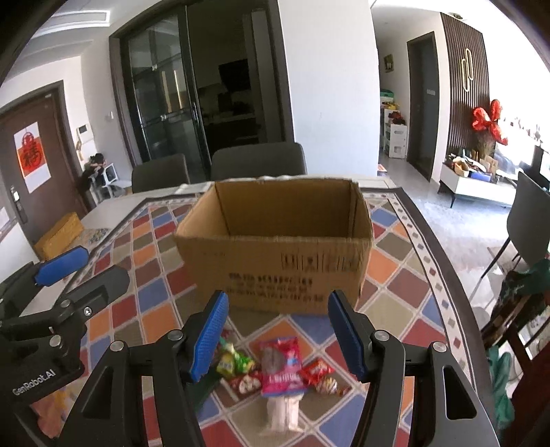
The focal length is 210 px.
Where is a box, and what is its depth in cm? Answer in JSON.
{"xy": [275, 244], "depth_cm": 20.6}
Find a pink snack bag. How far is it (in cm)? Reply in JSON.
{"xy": [281, 357], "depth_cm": 22.7}
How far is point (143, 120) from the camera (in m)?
1.435
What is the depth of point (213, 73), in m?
2.603
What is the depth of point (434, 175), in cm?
205.6
